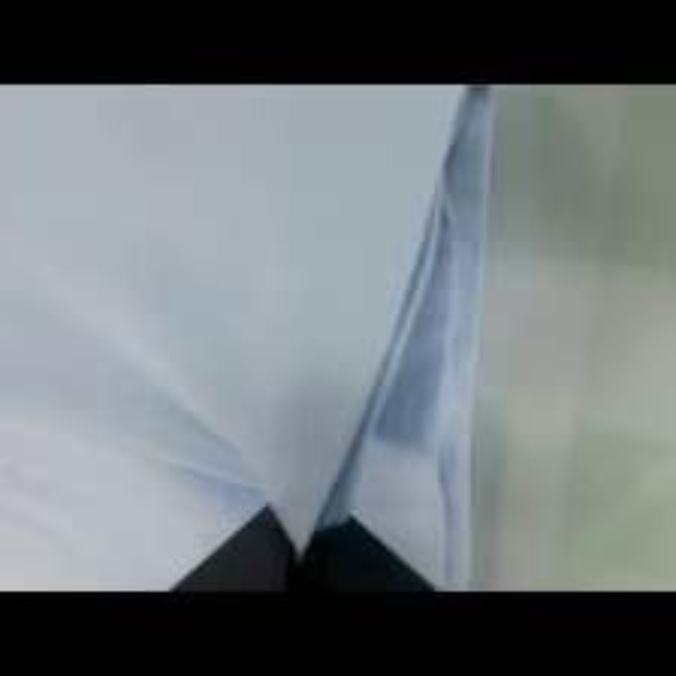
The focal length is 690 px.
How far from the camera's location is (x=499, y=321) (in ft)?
0.57

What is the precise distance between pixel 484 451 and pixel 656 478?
4.3 centimetres

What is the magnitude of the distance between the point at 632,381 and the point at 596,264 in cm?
3.1

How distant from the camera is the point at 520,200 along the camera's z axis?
6.21 inches

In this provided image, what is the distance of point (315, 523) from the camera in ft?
0.56

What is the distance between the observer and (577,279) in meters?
0.16

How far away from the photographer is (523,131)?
0.15m

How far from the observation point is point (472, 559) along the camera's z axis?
8.53 inches

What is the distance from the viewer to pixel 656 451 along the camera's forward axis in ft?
0.56

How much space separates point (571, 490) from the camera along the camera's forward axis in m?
0.19

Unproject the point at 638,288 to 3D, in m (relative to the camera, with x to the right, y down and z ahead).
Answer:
(0.076, -0.019, 0.154)

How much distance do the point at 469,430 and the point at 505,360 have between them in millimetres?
26

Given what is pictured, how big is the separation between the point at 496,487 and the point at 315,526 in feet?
0.20

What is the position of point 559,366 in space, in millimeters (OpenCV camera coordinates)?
(66, -2, 172)

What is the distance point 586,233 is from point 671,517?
7.7 centimetres

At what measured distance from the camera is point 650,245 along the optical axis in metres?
0.15

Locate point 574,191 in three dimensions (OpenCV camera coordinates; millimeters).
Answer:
(61, -40, 151)
